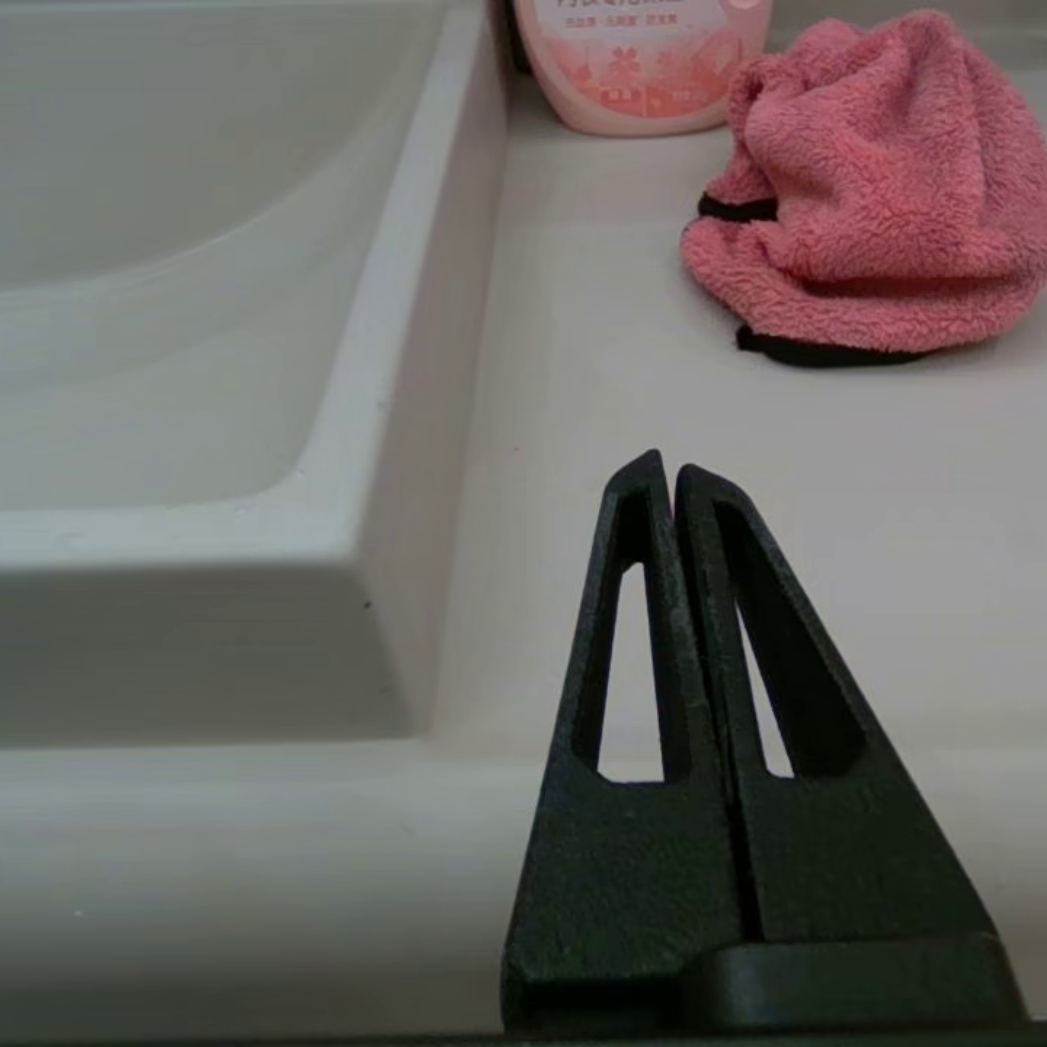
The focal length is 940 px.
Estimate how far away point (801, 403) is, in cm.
28.6
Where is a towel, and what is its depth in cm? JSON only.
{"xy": [884, 188], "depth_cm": 28.1}
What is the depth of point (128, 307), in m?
0.42
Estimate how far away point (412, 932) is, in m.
0.18
